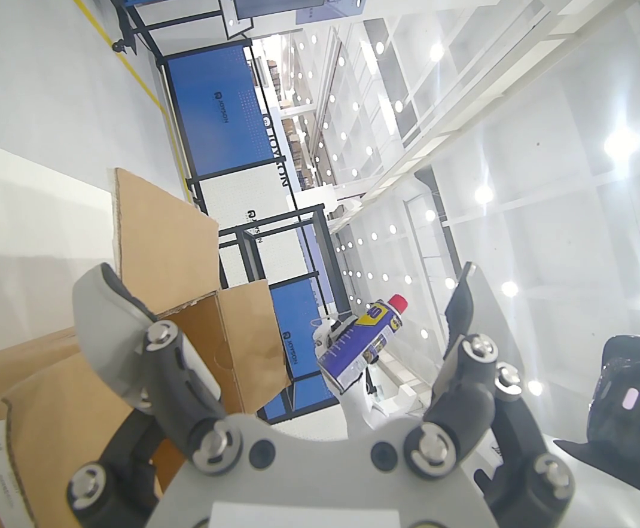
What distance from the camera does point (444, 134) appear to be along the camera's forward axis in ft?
16.25

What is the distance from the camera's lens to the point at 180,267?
314 mm

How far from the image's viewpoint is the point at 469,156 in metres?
4.87

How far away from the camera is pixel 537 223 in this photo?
4124mm

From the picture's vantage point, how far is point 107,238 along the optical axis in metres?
0.48

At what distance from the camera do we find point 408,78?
15.976 ft

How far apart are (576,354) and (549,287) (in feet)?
3.38

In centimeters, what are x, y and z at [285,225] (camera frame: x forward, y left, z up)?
(150.8, 18.1, 20.5)

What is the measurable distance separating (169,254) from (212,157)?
10.416 ft

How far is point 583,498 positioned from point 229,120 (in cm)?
359.7

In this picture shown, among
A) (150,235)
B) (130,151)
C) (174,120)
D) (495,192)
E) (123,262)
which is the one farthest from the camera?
(495,192)

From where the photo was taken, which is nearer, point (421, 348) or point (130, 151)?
point (130, 151)

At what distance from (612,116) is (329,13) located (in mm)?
3548

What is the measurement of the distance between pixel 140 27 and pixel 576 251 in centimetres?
578.4

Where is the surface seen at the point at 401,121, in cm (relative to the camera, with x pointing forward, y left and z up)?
(547.9, -161.3, 282.1)

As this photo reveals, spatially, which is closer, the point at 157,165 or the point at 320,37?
the point at 157,165

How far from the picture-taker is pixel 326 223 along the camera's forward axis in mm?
1190

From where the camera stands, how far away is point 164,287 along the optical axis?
26.9cm

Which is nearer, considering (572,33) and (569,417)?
(572,33)

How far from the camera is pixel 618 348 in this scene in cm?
49.7

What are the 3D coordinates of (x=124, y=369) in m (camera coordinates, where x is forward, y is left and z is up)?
(0.082, 0.056, -0.030)

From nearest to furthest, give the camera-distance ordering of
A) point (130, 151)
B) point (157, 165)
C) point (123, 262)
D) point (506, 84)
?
1. point (123, 262)
2. point (130, 151)
3. point (157, 165)
4. point (506, 84)

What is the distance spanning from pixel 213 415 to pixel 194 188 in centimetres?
336.7
